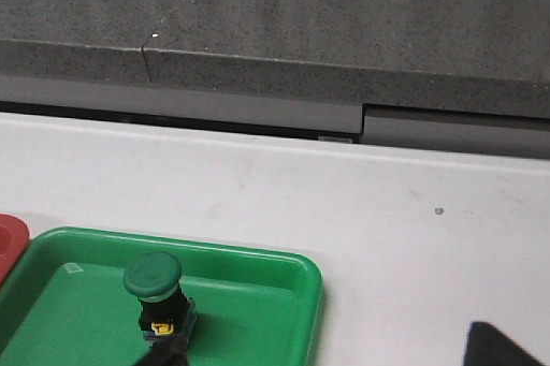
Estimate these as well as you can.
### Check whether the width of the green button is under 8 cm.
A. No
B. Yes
B. Yes

